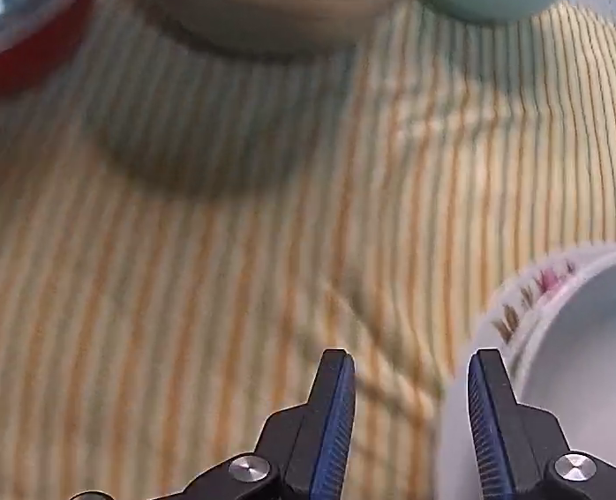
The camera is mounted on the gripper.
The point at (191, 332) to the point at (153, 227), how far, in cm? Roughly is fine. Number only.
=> 4
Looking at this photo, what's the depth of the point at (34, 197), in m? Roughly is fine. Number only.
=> 0.20
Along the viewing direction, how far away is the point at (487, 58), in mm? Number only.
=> 284
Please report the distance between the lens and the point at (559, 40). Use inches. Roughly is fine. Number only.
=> 12
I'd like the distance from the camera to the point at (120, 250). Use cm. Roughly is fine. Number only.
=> 20
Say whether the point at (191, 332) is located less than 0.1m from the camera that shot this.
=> Nope
